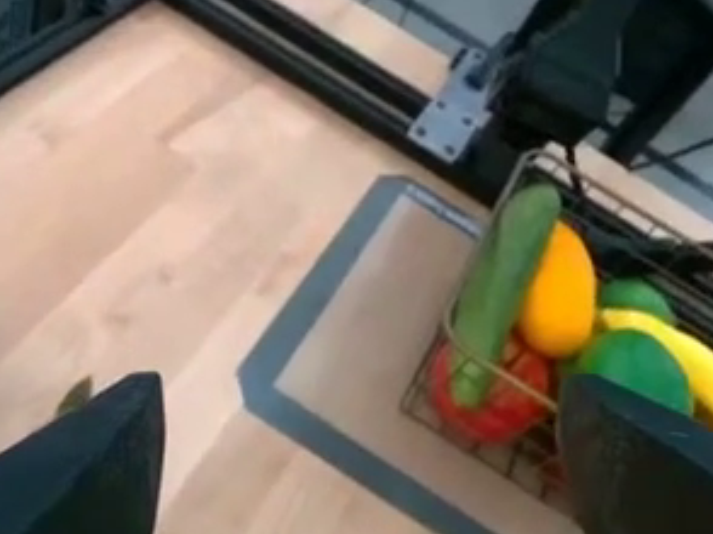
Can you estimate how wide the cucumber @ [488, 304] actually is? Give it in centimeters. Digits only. 3.8
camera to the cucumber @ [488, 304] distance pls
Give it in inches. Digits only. 19.6
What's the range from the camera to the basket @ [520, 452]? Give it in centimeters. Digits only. 57.1
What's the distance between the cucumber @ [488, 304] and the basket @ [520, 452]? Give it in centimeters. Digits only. 13.9
